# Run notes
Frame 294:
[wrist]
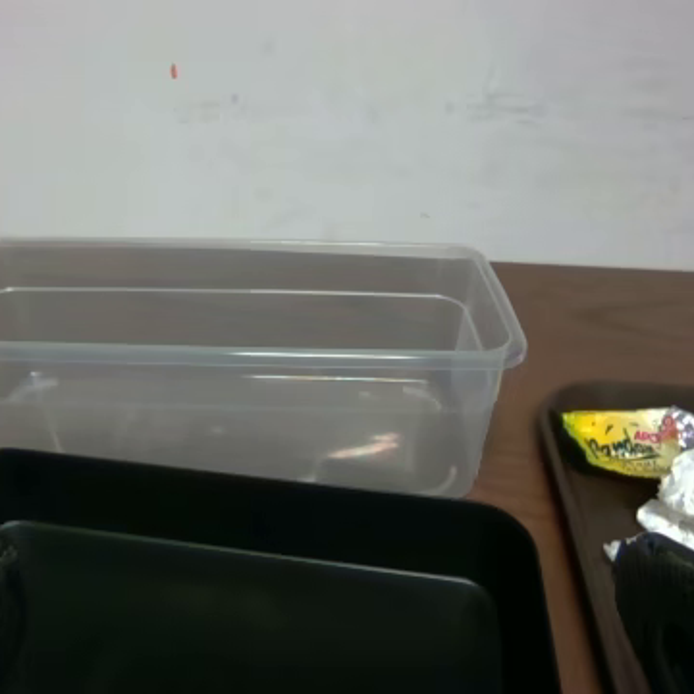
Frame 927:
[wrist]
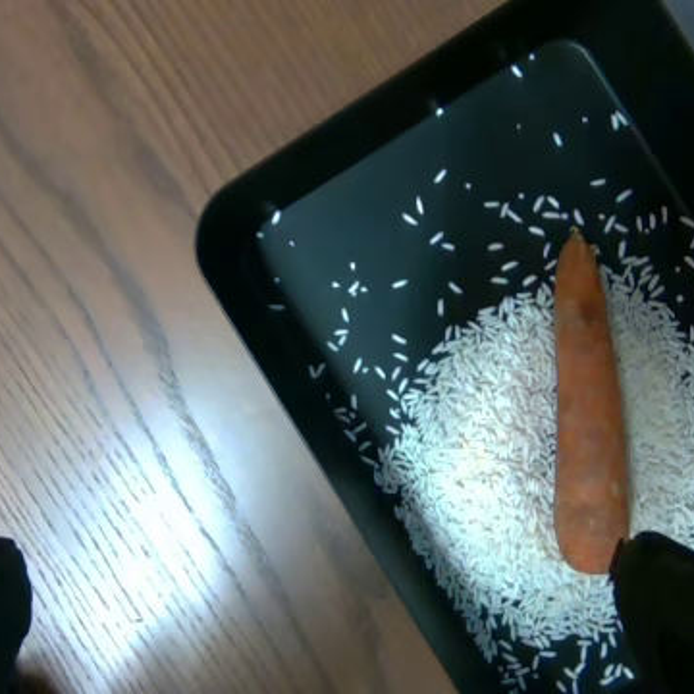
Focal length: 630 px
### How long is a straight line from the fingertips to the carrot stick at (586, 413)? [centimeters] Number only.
17.3

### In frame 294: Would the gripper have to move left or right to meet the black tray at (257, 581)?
left

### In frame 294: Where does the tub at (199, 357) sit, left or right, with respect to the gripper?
left

